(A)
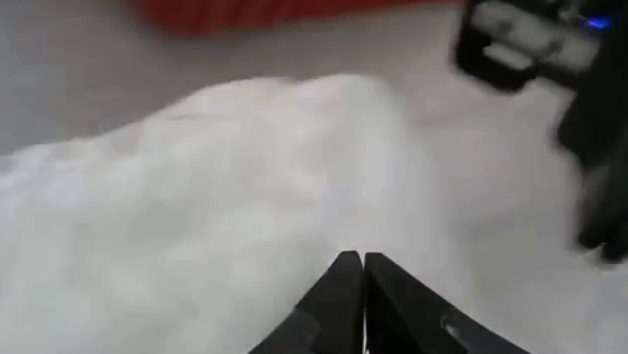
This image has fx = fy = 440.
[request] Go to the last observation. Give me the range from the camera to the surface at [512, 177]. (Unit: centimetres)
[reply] About 52.1 cm
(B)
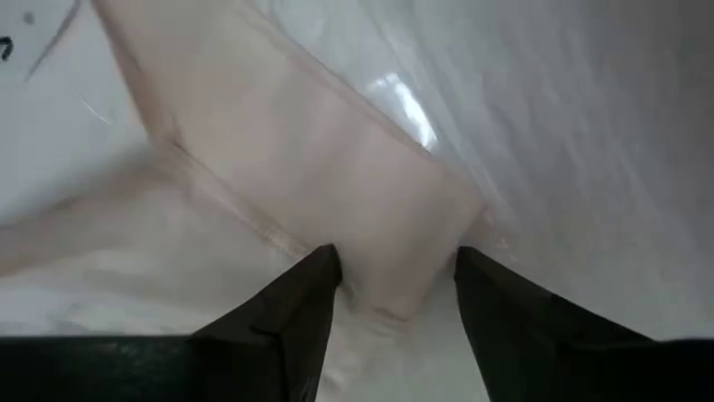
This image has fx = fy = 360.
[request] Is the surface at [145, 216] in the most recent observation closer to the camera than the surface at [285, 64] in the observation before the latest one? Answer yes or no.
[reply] Yes
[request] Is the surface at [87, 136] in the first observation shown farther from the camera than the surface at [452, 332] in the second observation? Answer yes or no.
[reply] Yes
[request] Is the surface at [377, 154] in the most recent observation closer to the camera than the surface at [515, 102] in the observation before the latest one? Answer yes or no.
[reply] Yes
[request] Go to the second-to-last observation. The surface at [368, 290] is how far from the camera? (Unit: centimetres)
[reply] About 8.9 cm
